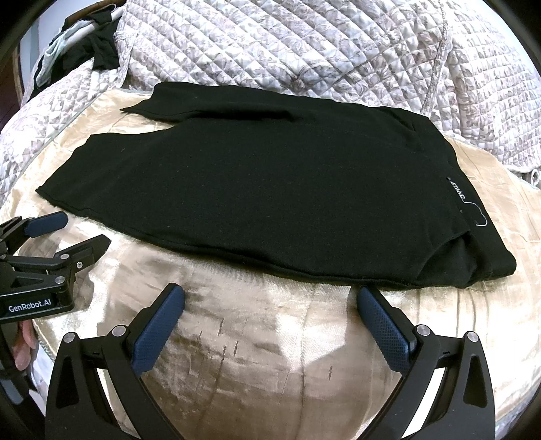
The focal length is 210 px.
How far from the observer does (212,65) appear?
0.329 meters

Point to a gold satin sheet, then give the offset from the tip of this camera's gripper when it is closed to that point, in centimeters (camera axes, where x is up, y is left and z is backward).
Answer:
[254,338], offset (-1.6, 0.8, 4.2)

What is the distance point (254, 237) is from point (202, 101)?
0.253 metres

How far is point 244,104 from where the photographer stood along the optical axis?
8.97 inches

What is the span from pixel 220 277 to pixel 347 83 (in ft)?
1.362

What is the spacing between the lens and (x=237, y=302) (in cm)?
9.9

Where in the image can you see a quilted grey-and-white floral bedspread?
(304, 44)

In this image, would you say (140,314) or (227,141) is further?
(227,141)

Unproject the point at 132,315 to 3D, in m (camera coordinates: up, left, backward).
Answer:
(-0.049, 0.076, -0.089)

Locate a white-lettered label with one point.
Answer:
[459, 191]

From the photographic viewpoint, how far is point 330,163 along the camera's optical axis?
16.9cm

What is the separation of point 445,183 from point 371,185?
104mm

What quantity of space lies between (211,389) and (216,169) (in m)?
0.153

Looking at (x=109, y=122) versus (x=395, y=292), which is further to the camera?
(x=109, y=122)

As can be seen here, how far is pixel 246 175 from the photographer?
15.7cm

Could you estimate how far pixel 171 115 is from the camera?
247 mm

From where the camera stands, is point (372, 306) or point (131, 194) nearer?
point (372, 306)

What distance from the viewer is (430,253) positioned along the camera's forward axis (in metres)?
0.108

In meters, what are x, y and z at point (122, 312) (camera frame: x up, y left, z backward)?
(-0.049, 0.084, -0.089)

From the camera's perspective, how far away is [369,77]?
29.5 cm
